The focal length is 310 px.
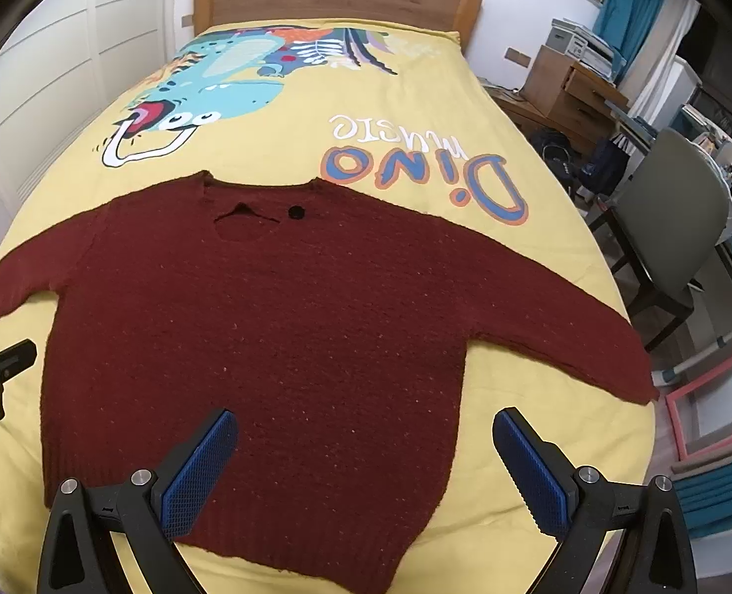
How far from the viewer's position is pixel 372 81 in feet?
2.433

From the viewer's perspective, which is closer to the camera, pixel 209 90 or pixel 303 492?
pixel 303 492

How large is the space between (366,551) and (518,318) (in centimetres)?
29.1

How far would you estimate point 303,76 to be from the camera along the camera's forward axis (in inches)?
28.14

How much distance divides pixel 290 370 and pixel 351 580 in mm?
197

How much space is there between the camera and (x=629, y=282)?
3.985 ft

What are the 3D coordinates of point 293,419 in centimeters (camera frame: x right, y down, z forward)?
(-6.2, 10.3, 23.9)

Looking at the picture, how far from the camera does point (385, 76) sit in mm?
788

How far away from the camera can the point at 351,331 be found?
0.287m

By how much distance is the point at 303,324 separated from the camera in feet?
0.933

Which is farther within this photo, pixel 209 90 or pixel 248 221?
pixel 209 90

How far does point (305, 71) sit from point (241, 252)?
2.591 feet

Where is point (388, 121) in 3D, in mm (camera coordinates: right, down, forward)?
(46, -368, 567)

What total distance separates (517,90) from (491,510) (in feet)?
6.784

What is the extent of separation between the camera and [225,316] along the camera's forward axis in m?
0.276

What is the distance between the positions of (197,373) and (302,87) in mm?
732

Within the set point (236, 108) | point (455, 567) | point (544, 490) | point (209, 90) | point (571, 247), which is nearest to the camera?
point (544, 490)

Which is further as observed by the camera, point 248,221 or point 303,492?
point 248,221

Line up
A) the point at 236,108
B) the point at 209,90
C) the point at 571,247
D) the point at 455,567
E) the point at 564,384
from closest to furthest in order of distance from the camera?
the point at 455,567, the point at 564,384, the point at 571,247, the point at 236,108, the point at 209,90

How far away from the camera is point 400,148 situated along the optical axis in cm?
49.0

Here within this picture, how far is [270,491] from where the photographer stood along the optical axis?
202 millimetres

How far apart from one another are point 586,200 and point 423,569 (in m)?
2.126

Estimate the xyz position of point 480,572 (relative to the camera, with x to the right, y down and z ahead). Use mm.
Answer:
(105, 248, 179)
